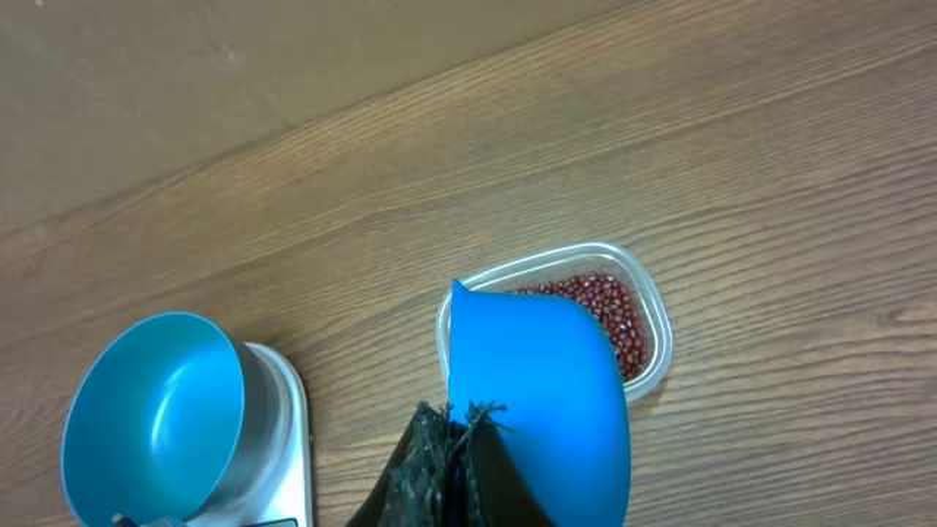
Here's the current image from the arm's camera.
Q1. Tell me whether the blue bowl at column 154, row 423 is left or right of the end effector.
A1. left

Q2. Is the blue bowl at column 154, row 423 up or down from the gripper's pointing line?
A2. down

